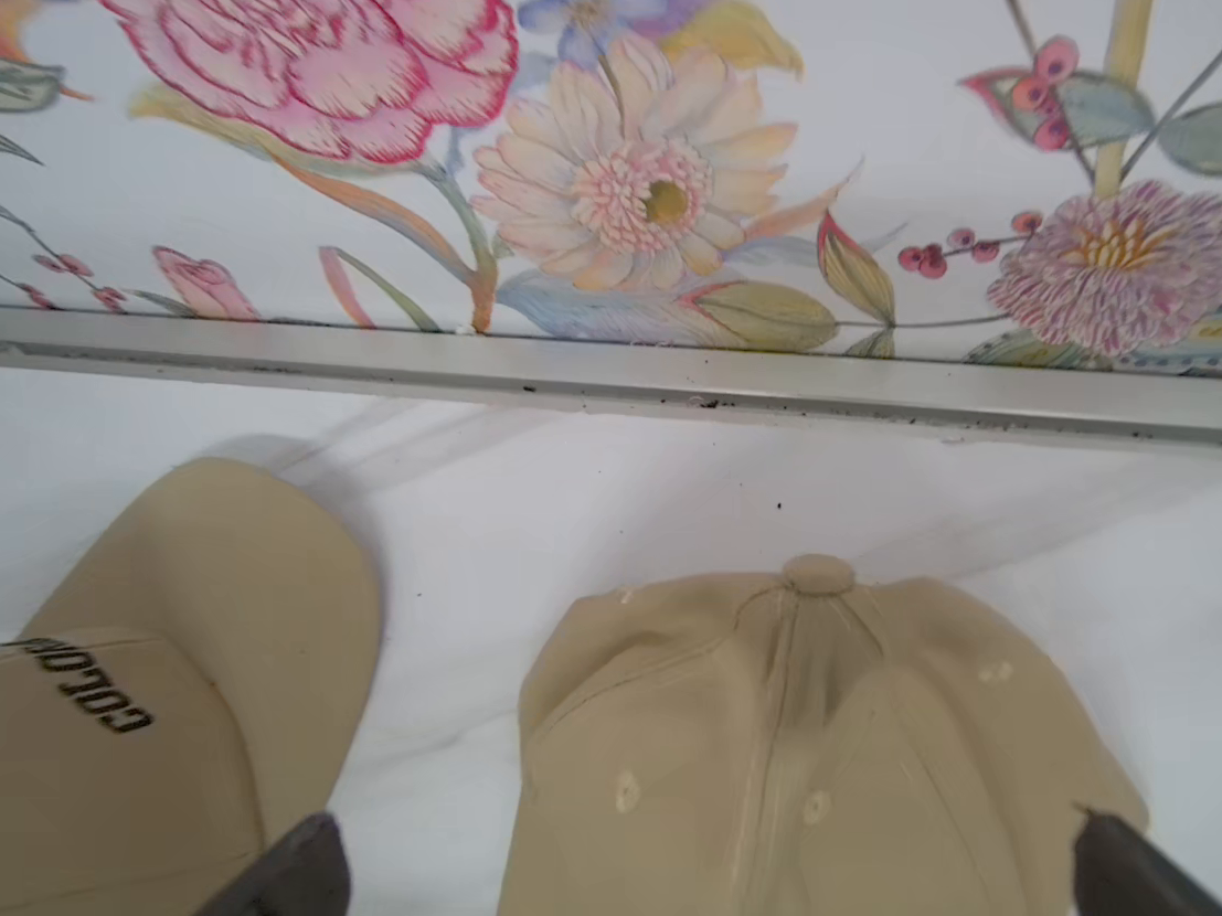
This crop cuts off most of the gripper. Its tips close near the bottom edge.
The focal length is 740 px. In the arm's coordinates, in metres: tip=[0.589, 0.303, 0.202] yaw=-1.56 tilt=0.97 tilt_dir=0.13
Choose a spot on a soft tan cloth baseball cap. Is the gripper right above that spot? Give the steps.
Soft tan cloth baseball cap: pixel (815, 762)
Going straight down, the gripper lands at: (772, 872)
Error right in the picture ≈ 0.011 m
Error up in the picture ≈ 0.020 m
Picture right, in the arm's axes = (cos(yaw), sin(yaw)) = (cos(-1.56), sin(-1.56)) = (0.011, -1.000)
Picture up, in the arm's axes = (-sin(yaw), cos(yaw)) = (1.000, 0.011)
Move = error right × picture right + error up × picture up = 0.011 × (0.011, -1.000) + 0.020 × (1.000, 0.011) = (0.020, -0.011) m
New position = tip + move = (0.589, 0.303) + (0.020, -0.011) = (0.609, 0.292) m
Distance to move = √(0.020² + (-0.011)²) = 0.023 m
Lined up (within 0.02 m)? 0.023 ≥ 0.02, so no
